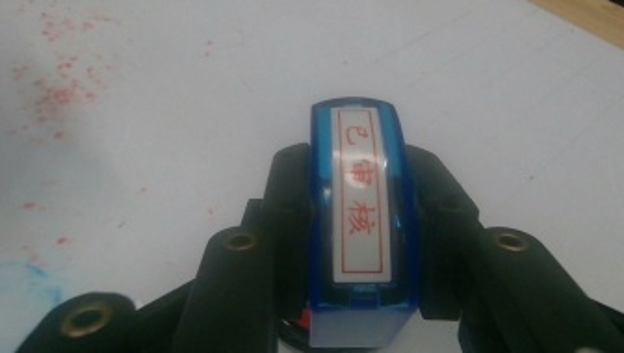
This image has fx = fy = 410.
Measured from the camera, the spot at pixel [97, 283] is 175 mm away.
By my estimate, the spot at pixel [181, 26] is 284 mm from the camera.
Looking through the camera, the spot at pixel [110, 240] is about 187 mm away.
The camera sees the spot at pixel [604, 272] at a depth of 182 mm.
